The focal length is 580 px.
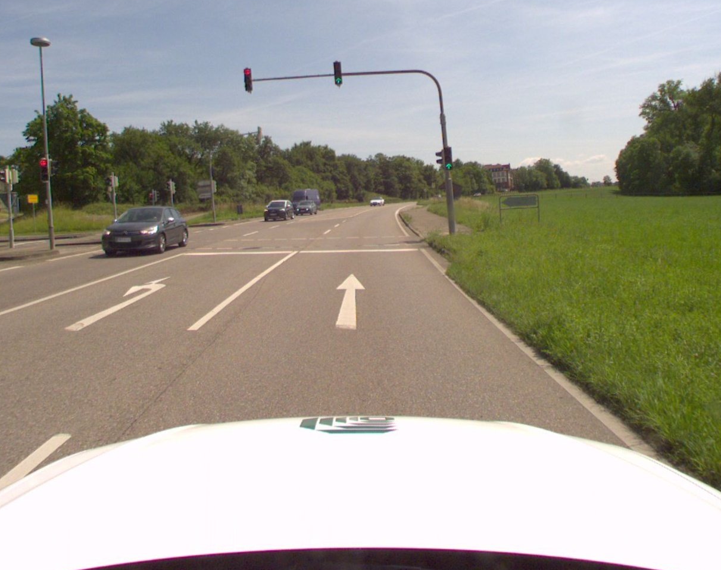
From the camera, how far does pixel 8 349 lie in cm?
618

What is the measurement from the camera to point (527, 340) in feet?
20.5

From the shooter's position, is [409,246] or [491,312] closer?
[491,312]

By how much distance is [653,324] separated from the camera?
5.90m

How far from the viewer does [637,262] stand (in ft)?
34.2

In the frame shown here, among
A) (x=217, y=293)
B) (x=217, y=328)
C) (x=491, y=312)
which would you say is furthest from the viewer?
(x=217, y=293)

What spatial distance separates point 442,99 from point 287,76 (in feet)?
19.0

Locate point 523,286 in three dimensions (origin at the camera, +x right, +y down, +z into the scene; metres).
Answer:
(2.21, -0.01, 8.08)

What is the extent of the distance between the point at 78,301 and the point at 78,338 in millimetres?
2660

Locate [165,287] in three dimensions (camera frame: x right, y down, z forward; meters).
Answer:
(-3.48, 0.03, 10.22)

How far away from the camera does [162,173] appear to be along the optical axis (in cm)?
6581

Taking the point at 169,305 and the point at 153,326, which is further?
the point at 169,305

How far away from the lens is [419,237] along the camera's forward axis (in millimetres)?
21616

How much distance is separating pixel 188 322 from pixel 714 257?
9260mm

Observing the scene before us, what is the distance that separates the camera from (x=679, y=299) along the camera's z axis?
6.50 m

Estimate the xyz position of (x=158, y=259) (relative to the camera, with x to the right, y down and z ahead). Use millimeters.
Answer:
(-5556, -723, 15646)

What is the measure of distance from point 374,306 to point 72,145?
58444 mm

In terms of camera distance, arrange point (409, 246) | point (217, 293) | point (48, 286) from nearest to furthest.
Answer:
point (217, 293)
point (48, 286)
point (409, 246)

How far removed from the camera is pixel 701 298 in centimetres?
642

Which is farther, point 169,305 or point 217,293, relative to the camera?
point 217,293

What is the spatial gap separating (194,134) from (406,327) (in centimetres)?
7493

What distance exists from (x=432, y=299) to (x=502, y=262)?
199cm

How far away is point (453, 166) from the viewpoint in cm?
2023
